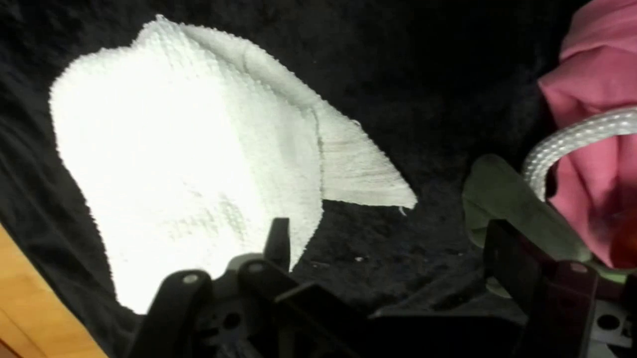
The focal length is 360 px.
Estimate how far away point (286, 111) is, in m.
0.20
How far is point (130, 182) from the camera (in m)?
0.20
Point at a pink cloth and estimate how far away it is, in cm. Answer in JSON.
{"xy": [589, 87], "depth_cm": 17.3}
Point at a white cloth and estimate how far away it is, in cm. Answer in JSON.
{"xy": [206, 148], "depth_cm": 19.3}
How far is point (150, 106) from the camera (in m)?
0.18
